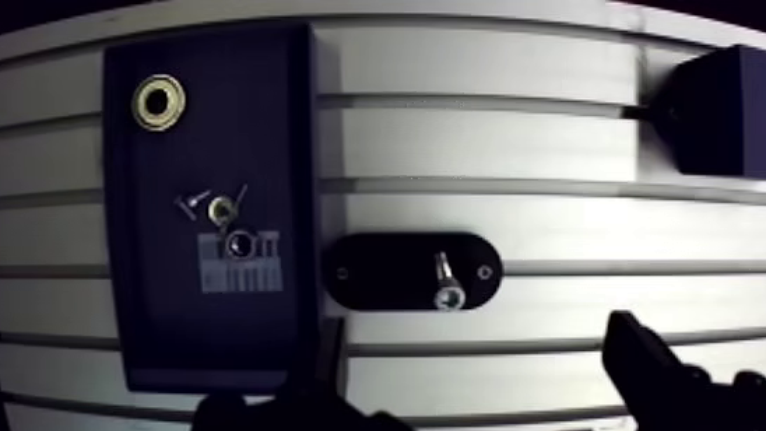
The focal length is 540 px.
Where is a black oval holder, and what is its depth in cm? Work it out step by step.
Position in the image: (368, 273)
Edge pixels: (322, 271), (503, 271)
Apparent size = 503 − 322 = 181 px
Physical size ≈ 10.6 cm
Distance from the camera = focal length × physical size / apparent size = 540 × 10.6 / 181 = 31.6 cm
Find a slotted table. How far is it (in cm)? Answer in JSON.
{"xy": [564, 182], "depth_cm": 31.7}
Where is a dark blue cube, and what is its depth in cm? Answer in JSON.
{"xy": [738, 104], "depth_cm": 23.6}
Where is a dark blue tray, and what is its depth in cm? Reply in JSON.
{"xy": [270, 168], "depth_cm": 30.3}
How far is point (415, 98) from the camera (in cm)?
31.0
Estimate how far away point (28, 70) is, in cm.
29.5
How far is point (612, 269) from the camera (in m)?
0.326
